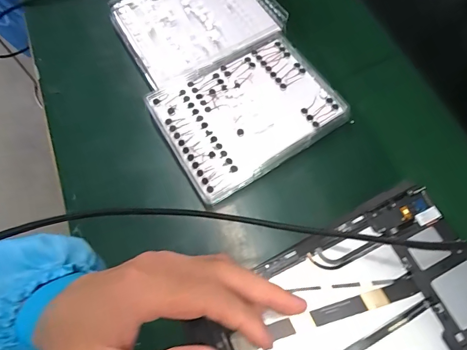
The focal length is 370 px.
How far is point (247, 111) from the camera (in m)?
0.469
